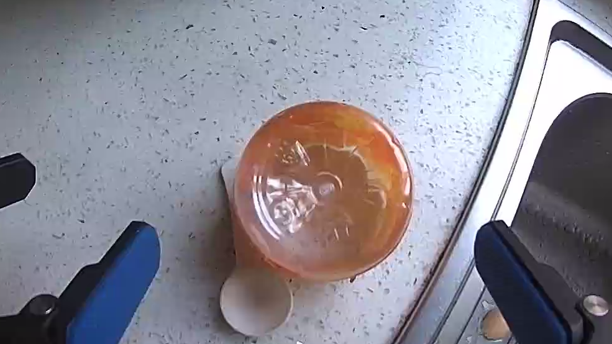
Set the gripper width for the orange container: how wide is it? [centimeters]
Approximately 5.9 cm
How much distance separates the camera from the orange container? [centimeters]
Approximately 12.3 cm
